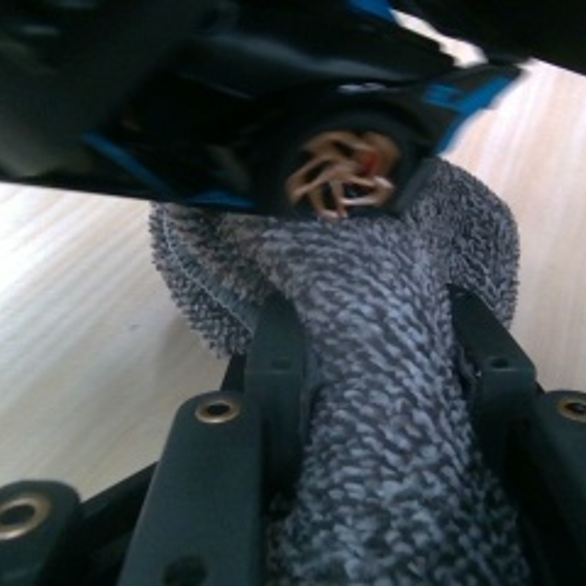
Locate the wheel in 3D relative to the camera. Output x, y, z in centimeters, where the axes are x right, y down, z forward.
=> (0.3, -1.9, 7.8)
